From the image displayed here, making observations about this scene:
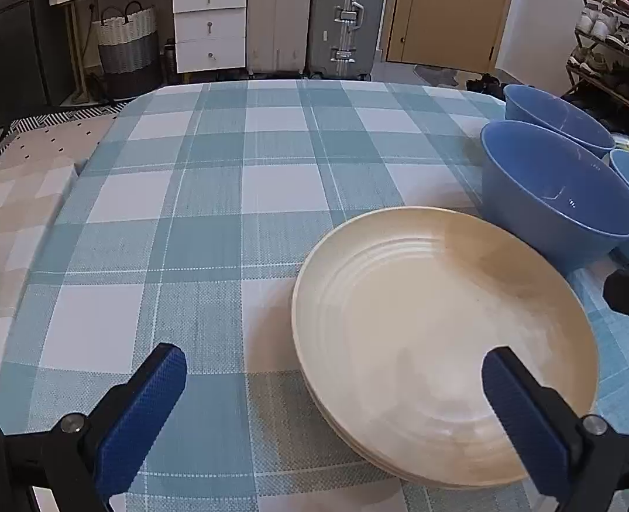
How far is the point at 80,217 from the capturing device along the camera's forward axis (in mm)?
340

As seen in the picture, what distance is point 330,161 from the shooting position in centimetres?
44.0

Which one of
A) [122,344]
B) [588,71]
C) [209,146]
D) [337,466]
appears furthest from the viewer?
[588,71]

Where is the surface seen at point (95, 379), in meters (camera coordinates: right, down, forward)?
(-0.165, 0.093, 0.221)

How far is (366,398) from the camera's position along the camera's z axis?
0.742ft

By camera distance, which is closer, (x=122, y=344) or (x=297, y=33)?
(x=122, y=344)

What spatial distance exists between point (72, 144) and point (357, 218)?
187.5cm

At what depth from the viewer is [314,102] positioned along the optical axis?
569 millimetres

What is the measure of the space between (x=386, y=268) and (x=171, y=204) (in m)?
0.232

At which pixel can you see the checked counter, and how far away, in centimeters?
[203,204], 36.7 centimeters

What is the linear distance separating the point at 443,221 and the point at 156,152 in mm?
367

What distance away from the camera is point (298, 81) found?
0.634 m

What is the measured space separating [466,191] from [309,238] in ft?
0.711

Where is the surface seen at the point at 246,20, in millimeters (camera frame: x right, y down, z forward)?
(-405, -1321, 1689)

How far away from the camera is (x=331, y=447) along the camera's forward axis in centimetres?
20.8

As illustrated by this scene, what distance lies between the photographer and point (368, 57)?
1964 millimetres

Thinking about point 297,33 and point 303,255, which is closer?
point 303,255

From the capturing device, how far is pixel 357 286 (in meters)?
0.291
